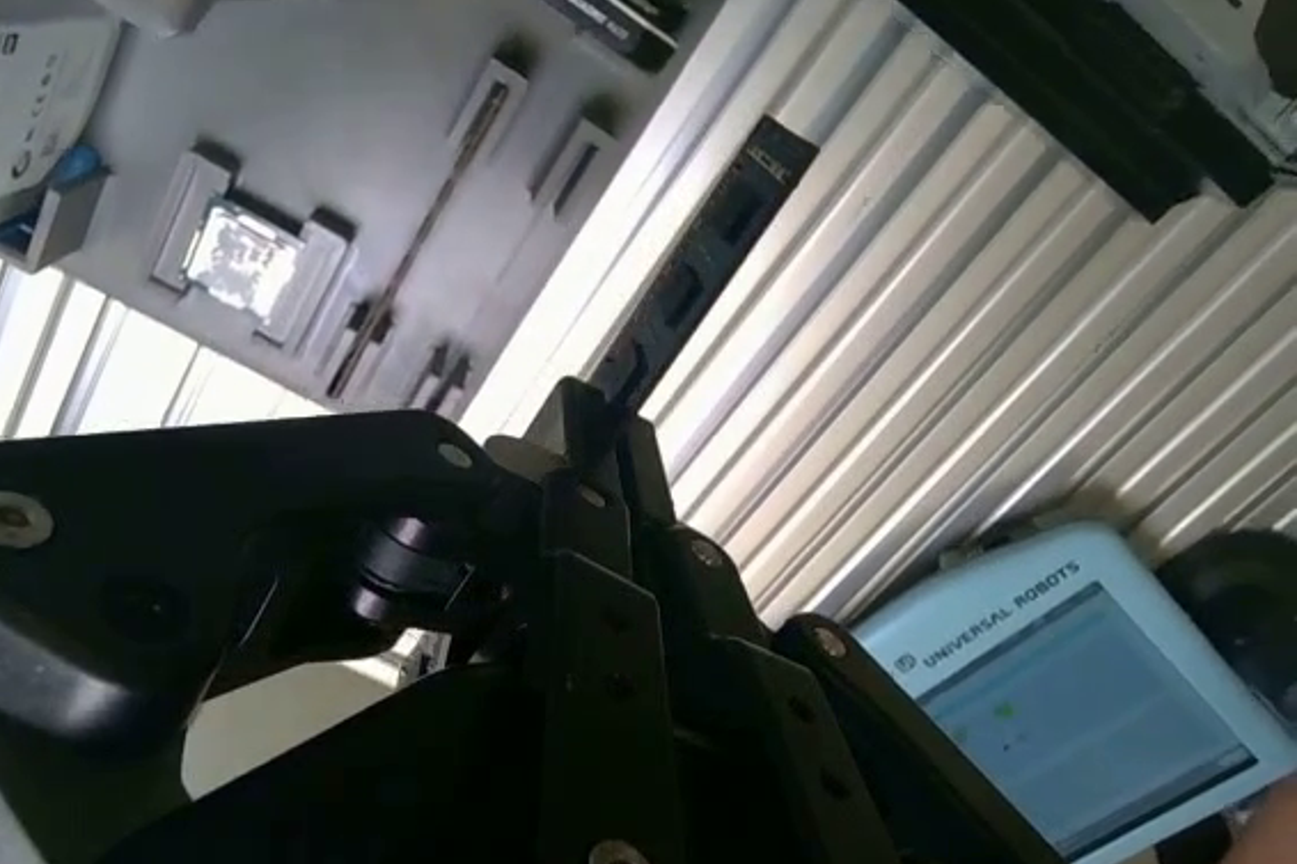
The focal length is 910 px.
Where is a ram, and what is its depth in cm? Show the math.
Location: (713, 244)
Edge pixels: (613, 393), (790, 134)
Size in the image = sqrt((790 - 613)^2 + (393 - 134)^2) = 314 px
Actual size: about 4.8 cm
Depth = focal length * actual size / size in the image = 910 * 4.8 / 314 = 13.9 cm
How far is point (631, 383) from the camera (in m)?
0.149
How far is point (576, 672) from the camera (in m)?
0.080
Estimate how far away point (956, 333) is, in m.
0.371
